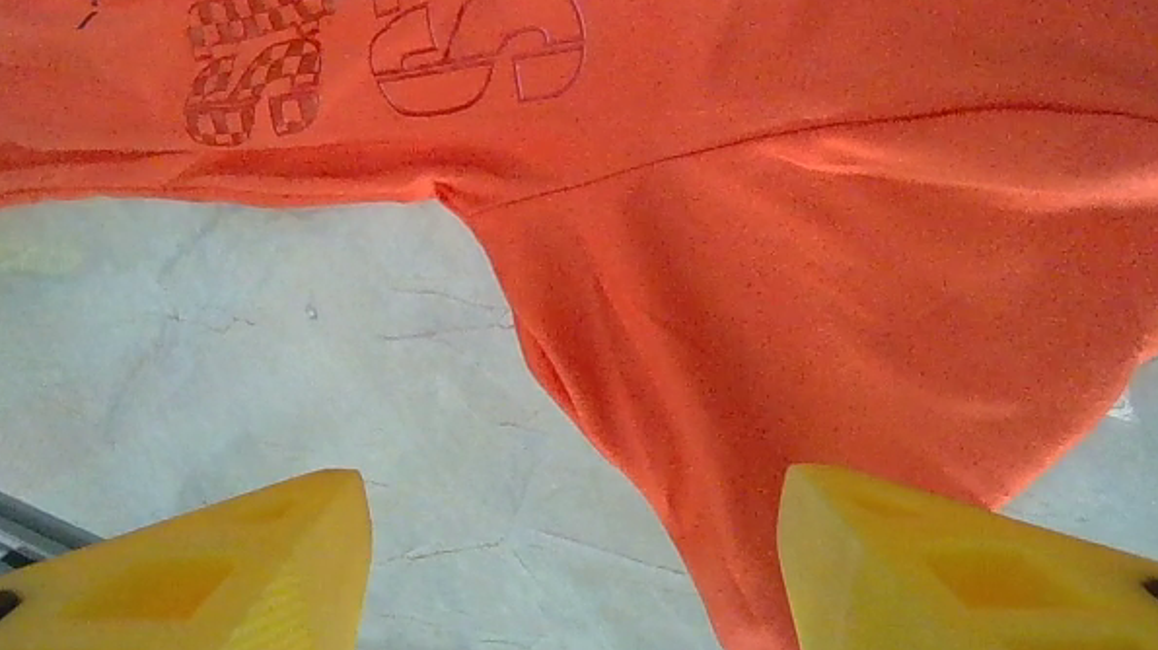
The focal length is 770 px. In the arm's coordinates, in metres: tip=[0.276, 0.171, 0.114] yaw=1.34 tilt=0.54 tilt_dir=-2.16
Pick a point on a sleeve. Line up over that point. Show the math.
Sleeve: at (915, 302)
Going straight down, the gripper lands at: (779, 265)
Offset right in the picture ≈ 0.030 m
Offset up in the picture ≈ -0.003 m
Picture right, in the arm's axes = (cos(yaw), sin(yaw)) = (cos(1.34), sin(1.34)) = (0.229, 0.973)
Picture up, in the arm's axes = (-sin(yaw), cos(yaw)) = (-0.973, 0.229)
Move = offset right × picture right + offset up × picture up = 0.030 × (0.229, 0.973) + (-0.003) × (-0.973, 0.229) = (0.010, 0.029) m
Target = tip + move = (0.276, 0.171) + (0.010, 0.029) = (0.286, 0.200) m
Distance to move = √(0.010² + 0.029²) = 0.031 m
Lined up before the move (within 0.02 m)? 0.031 ≥ 0.02, so no
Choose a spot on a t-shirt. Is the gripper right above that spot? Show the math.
T-shirt: at (783, 55)
Going straight down, the gripper lands at: (779, 265)
Offset right in the picture ≈ -0.003 m
Offset up in the picture ≈ 0.047 m
Picture right, in the arm's axes = (cos(yaw), sin(yaw)) = (cos(1.34), sin(1.34)) = (0.229, 0.973)
Picture up, in the arm's axes = (-sin(yaw), cos(yaw)) = (-0.973, 0.229)
Move = offset right × picture right + offset up × picture up = -0.003 × (0.229, 0.973) + 0.047 × (-0.973, 0.229) = (-0.046, 0.008) m
Target = tip + move = (0.276, 0.171) + (-0.046, 0.008) = (0.230, 0.179) m
Distance to move = √((-0.046)² + 0.008²) = 0.047 m
Lined up (within 0.02 m)? 0.047 ≥ 0.02, so no
